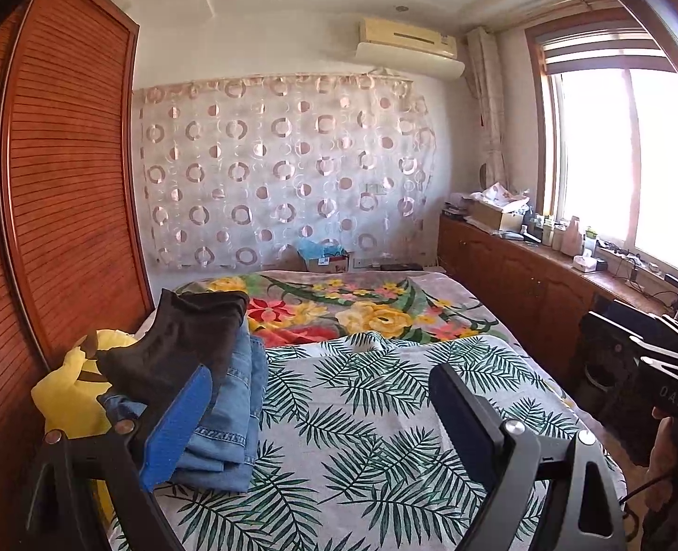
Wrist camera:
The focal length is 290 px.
Query: Based on this photo, what's the distance between the surface at x=320, y=259 and the surface at x=173, y=279?
Result: 3.7 feet
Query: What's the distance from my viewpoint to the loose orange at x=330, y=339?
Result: not in this picture
Query: Find a bed and give the pixel.
Result: x=373, y=425
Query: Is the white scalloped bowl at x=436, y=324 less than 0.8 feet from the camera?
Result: no white scalloped bowl visible
Query: Is the surface at x=311, y=505 less than 2 feet from the camera?
Result: yes
